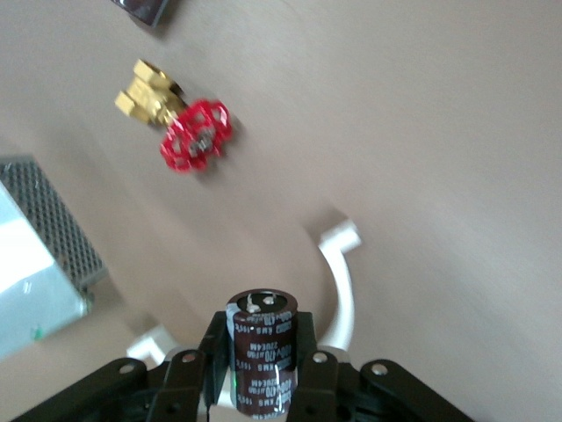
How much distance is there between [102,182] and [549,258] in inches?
12.89

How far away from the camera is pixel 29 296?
0.242 metres

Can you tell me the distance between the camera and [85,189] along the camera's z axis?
259 millimetres

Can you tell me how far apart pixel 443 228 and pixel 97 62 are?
26.9cm

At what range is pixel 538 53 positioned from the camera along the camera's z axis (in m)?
0.207

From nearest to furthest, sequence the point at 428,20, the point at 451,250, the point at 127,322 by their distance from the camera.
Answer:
1. the point at 428,20
2. the point at 451,250
3. the point at 127,322

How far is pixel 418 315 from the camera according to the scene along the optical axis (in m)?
0.254

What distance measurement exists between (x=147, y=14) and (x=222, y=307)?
8.25 inches

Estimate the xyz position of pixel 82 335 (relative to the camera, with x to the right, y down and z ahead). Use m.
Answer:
(-0.173, 0.104, 0.290)

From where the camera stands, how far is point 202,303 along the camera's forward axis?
10.66 inches

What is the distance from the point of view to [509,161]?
8.77 inches

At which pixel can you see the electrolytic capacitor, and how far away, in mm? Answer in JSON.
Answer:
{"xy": [261, 352], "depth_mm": 132}

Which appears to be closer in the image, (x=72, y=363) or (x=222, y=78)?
(x=222, y=78)

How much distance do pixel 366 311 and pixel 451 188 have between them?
108mm

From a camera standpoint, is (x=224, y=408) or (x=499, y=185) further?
(x=224, y=408)

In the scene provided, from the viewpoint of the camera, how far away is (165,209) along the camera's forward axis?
0.256 meters

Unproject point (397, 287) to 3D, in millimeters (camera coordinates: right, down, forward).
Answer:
(84, 54, 251)

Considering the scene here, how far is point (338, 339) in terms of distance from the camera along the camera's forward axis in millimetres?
239
